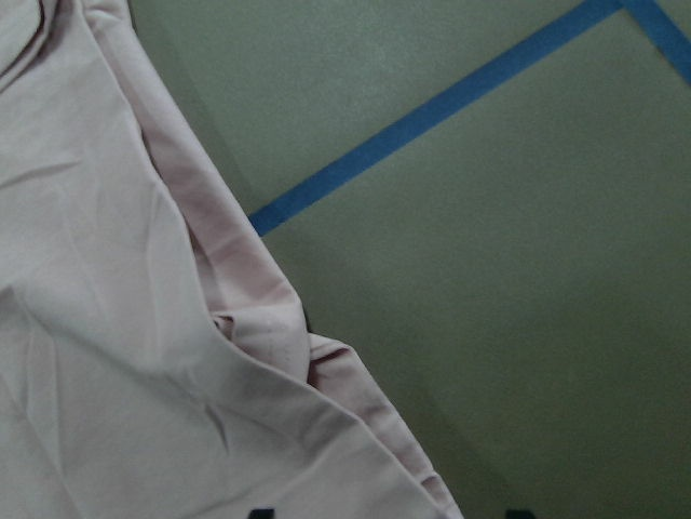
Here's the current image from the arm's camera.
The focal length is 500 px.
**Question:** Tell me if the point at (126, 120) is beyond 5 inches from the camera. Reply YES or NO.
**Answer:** YES

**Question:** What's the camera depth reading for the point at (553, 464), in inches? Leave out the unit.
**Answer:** 6.4

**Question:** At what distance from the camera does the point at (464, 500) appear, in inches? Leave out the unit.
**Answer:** 6.6

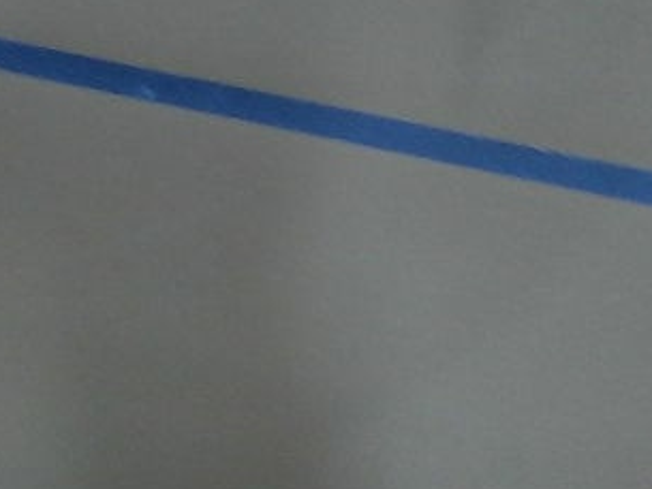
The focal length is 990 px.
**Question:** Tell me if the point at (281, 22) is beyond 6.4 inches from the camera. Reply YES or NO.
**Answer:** YES

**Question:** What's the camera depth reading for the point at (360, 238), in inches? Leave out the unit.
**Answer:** 12.2

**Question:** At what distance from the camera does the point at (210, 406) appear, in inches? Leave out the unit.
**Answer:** 12.6

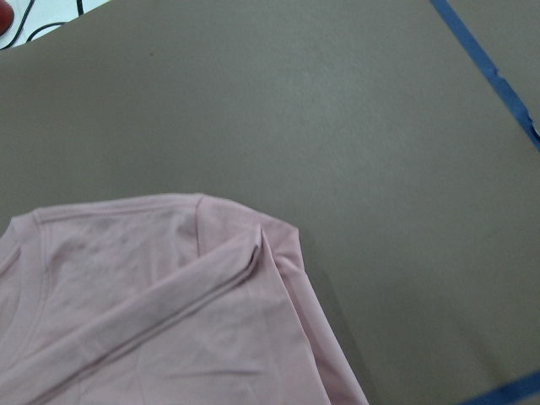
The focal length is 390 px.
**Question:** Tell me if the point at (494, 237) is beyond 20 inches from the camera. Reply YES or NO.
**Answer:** NO

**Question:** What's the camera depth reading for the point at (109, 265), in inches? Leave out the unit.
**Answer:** 10.9

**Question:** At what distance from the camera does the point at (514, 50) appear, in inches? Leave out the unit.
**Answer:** 10.4

